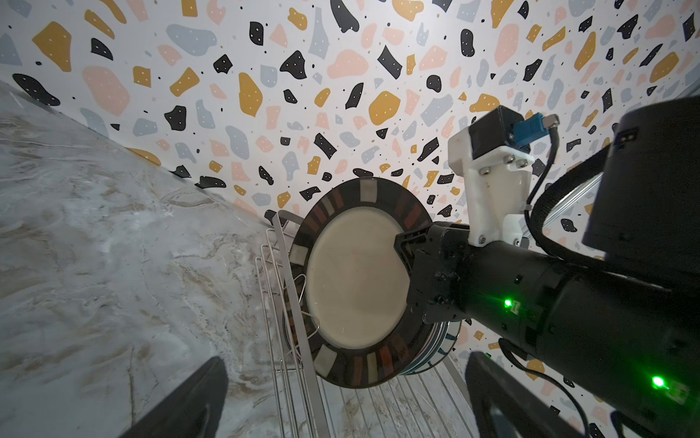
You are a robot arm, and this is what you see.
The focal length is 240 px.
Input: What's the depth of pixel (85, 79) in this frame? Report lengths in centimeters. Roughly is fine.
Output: 37 cm
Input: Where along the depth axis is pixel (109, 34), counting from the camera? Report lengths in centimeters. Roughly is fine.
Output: 35 cm
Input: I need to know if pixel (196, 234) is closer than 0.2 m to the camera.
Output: no
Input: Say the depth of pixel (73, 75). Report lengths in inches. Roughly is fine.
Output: 14 in
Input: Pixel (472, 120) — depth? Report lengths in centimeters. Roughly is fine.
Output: 56 cm
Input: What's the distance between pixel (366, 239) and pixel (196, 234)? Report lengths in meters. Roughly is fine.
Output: 0.27 m
